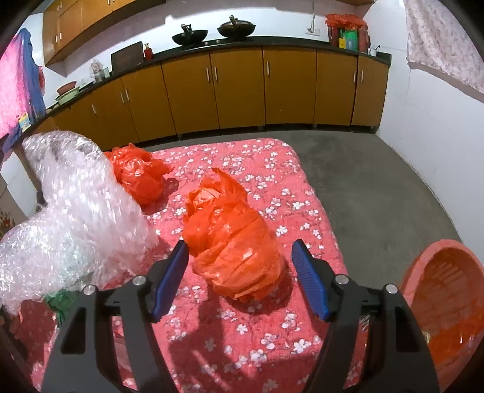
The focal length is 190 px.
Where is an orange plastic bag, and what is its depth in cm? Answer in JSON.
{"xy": [232, 243], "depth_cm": 10.1}
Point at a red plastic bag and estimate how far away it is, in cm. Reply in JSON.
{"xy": [140, 172], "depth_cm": 19.0}
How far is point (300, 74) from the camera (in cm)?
111.7
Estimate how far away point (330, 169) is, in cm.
105.0
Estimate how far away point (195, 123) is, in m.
1.400
